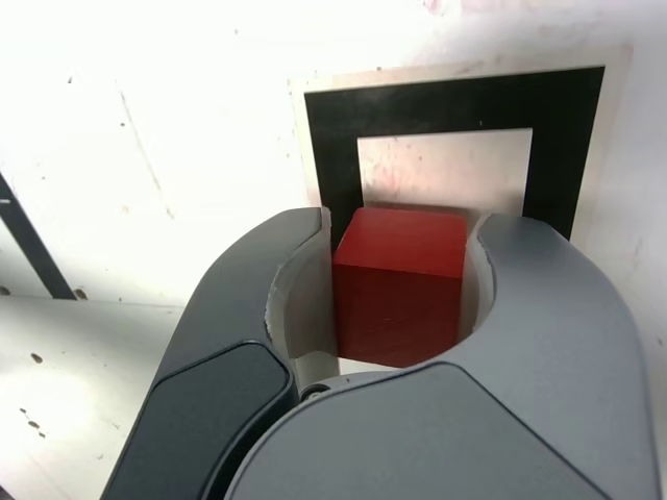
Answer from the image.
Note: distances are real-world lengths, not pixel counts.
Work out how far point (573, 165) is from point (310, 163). 9.6 cm.
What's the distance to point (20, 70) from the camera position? 17.2 cm.
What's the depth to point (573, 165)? 14.1 cm.
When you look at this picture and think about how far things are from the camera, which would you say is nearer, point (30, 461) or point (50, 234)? Point (50, 234).
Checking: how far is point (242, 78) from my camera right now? 15.2 cm.
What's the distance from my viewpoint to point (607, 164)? 13.8 cm.
